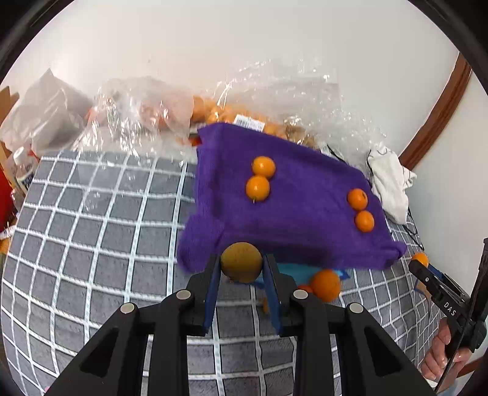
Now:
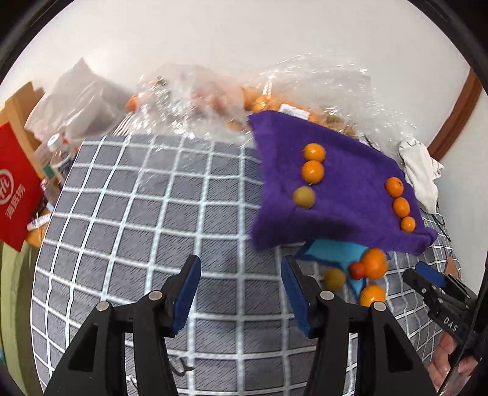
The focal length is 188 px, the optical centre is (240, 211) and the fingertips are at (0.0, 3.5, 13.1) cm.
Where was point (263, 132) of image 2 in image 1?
[207, 146]
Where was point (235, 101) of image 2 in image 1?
[183, 114]
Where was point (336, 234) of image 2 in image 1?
[281, 255]
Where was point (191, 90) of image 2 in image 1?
[140, 104]
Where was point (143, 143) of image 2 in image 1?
[92, 160]
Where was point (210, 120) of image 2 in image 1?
[156, 135]
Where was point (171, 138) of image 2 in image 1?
[118, 155]
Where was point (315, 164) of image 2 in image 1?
[259, 180]
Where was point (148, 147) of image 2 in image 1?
[96, 164]
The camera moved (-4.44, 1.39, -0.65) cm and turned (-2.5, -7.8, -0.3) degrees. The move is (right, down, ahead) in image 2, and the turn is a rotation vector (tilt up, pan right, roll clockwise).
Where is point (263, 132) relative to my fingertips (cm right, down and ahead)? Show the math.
Match in image 1: (207, 146)
Lens distortion: too large to triangulate
Estimated depth: about 24.8 cm
Right of the camera: about 3.3 cm
Down from the camera: about -11.2 cm
Offset = (right, down, depth) - fingertips = (3.3, -11.2, 24.8) - (0.0, 3.5, 13.1) = (3.3, -14.7, 11.7) cm
Is that point where the fingertips would close? no
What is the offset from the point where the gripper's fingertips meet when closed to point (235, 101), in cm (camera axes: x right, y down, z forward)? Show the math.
Match in image 1: (183, 114)
Lens distortion: too large to triangulate
Estimated depth: about 27.2 cm
Right of the camera: about -0.9 cm
Down from the camera: about -18.2 cm
Offset = (right, down, depth) - fingertips = (-0.9, -18.2, 27.2) - (0.0, 3.5, 13.1) = (-0.9, -21.7, 14.1) cm
Is that point where the fingertips would close? no
